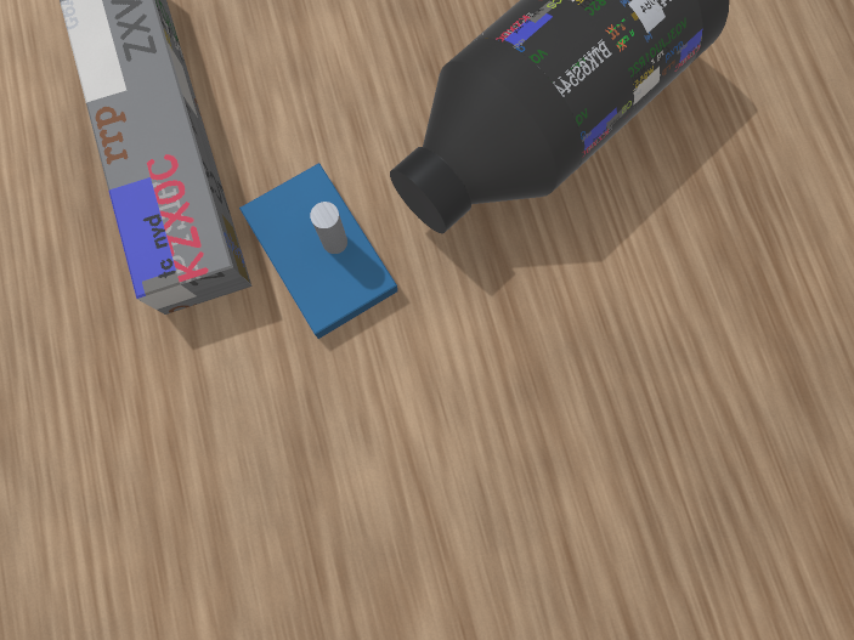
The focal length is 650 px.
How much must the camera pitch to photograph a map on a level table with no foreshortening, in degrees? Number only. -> 12
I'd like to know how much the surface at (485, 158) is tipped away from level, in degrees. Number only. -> 44
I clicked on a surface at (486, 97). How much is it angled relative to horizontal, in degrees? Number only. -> 35
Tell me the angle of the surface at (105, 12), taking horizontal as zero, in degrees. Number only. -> 0
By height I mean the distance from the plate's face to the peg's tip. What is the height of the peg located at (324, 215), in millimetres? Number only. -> 30
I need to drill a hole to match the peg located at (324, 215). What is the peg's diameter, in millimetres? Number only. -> 10
